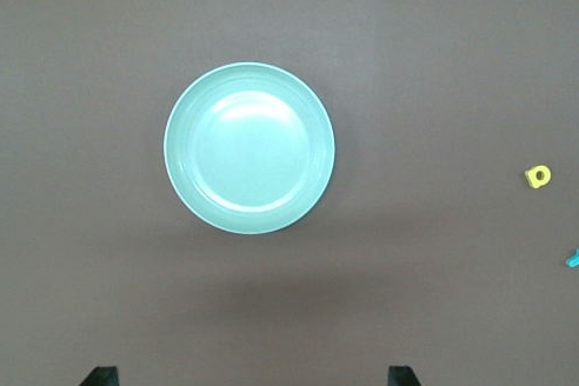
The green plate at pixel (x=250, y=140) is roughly 197 millimetres across.
